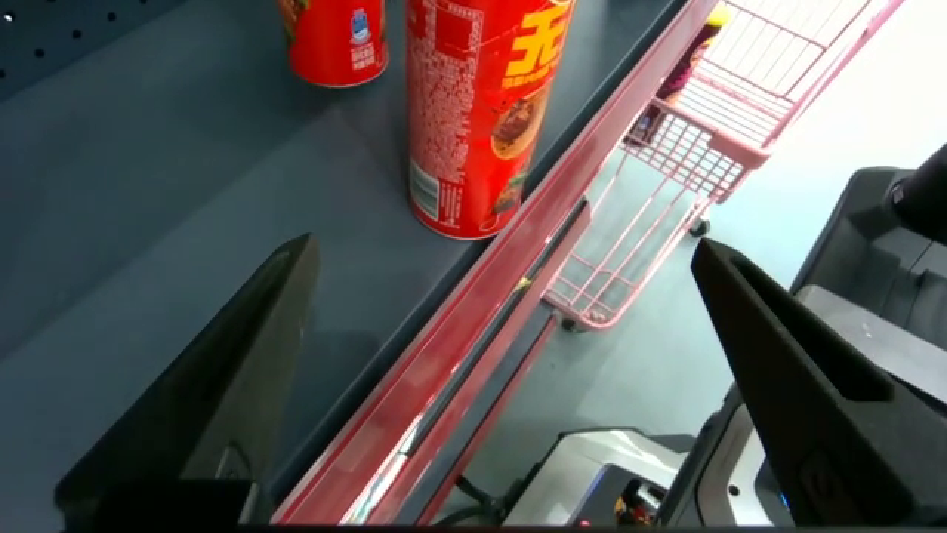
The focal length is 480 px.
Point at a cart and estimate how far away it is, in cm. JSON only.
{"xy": [702, 150], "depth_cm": 72.5}
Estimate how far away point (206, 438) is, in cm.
7.2
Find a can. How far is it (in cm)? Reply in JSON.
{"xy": [484, 43], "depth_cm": 17.7}
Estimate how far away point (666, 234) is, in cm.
141.3
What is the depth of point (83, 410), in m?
0.21
